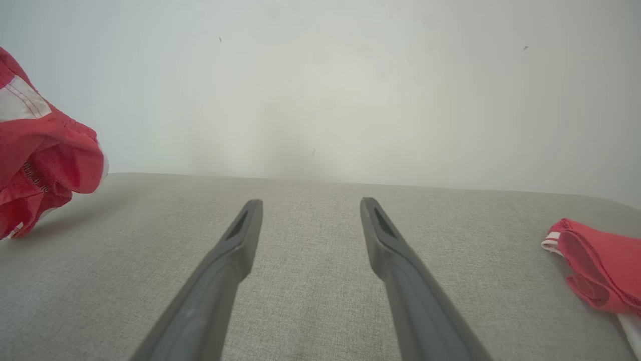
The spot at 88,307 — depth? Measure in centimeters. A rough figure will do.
Roughly 19 cm.
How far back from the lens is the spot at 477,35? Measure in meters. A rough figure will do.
Roughly 0.37 m.
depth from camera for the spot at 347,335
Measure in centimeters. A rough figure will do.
Roughly 17 cm.
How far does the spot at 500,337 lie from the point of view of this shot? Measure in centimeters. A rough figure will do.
Roughly 17 cm.
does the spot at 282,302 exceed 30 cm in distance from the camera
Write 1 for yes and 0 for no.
0
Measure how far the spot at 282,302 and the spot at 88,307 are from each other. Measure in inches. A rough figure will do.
Roughly 6 in.
